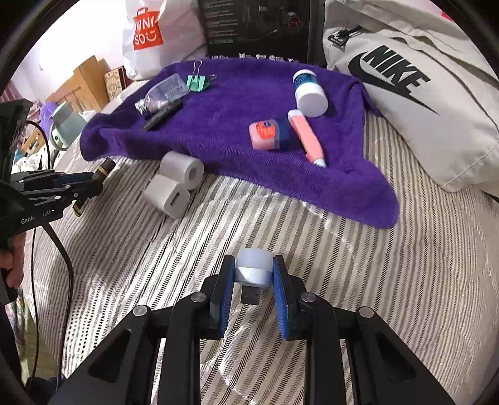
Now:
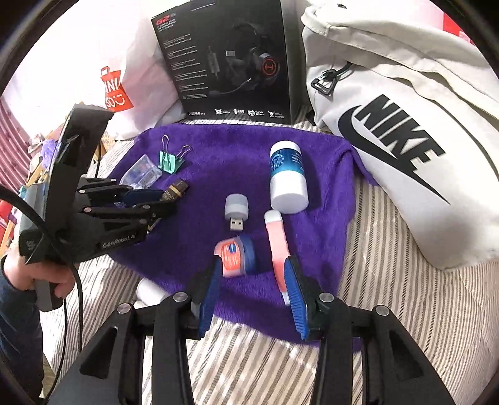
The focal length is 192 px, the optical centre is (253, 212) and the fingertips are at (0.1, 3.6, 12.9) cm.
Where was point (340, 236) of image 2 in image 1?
[356, 133]
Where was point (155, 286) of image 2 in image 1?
[184, 155]
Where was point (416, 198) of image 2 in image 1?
[411, 114]
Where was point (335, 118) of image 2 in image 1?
[346, 62]
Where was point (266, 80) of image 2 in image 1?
[290, 32]
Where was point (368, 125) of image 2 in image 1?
[372, 64]
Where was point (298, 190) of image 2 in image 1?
[320, 93]
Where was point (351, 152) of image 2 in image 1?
[359, 84]
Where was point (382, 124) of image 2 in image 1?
[383, 63]
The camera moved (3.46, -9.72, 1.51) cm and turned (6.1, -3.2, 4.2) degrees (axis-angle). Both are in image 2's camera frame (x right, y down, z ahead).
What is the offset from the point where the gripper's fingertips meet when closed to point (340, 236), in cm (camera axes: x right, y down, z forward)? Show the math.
In image 1: (356, 133)
Lens distortion: too large to triangulate
Estimated depth ≈ 14.0 cm
Right of the camera ≈ 6.9 cm
Down from the camera ≈ 1.9 cm
Offset = (right, down, depth) − fingertips = (6.9, 1.9, 14.0) − (0.1, 3.6, 12.9) = (6.8, -1.7, 1.1) cm
Between the fingers? no
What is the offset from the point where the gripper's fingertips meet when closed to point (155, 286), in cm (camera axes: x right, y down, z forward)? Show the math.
In image 1: (184, 155)
Lens distortion: too large to triangulate
Estimated depth ≈ 15.0 cm
Right of the camera ≈ -9.0 cm
Down from the camera ≈ 6.8 cm
Offset = (right, down, depth) − fingertips = (-9.0, 6.8, 15.0) − (0.1, 3.6, 12.9) = (-9.1, 3.2, 2.1) cm
Between the fingers? no
